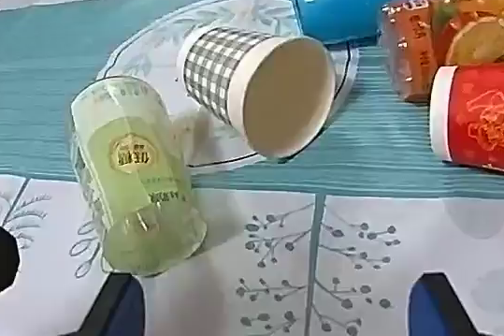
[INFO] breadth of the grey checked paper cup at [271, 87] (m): 0.06
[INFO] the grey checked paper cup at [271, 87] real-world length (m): 0.10
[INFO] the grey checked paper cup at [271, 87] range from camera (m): 0.32
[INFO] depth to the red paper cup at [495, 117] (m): 0.27
